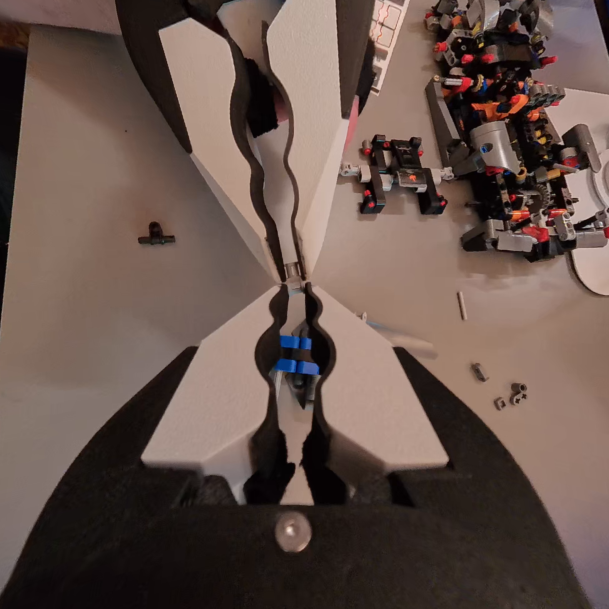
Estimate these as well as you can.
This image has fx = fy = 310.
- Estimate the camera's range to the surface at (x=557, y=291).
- Its depth is about 29.2 centimetres.
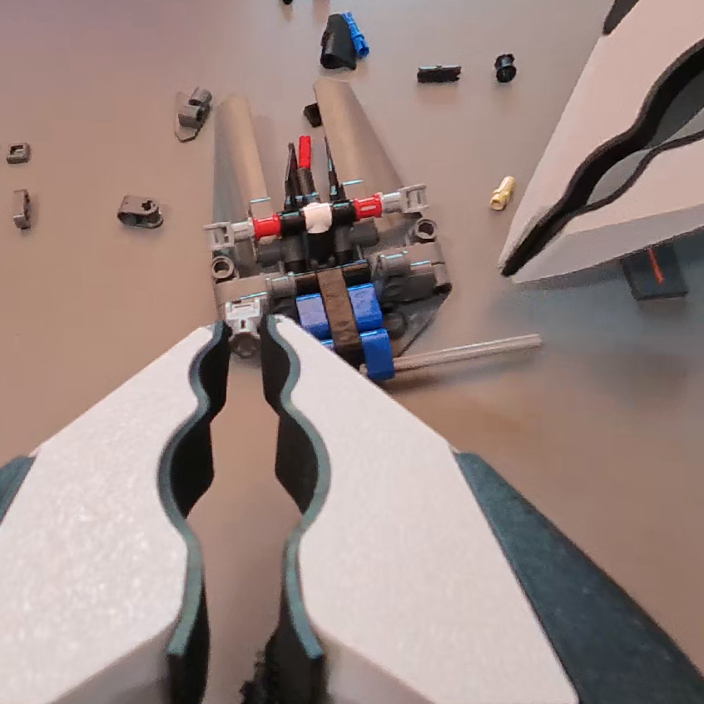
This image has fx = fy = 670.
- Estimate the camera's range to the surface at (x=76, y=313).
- Its depth is about 21.7 centimetres.
